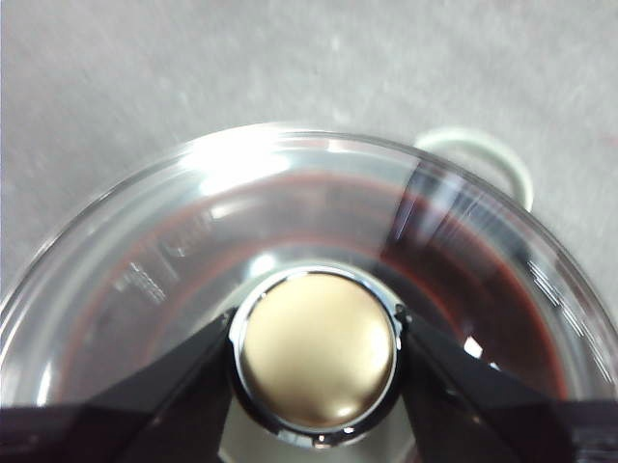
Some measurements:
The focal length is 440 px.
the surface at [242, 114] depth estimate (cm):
39.1
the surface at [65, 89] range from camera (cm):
39.8
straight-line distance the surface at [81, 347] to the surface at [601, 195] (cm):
39.1
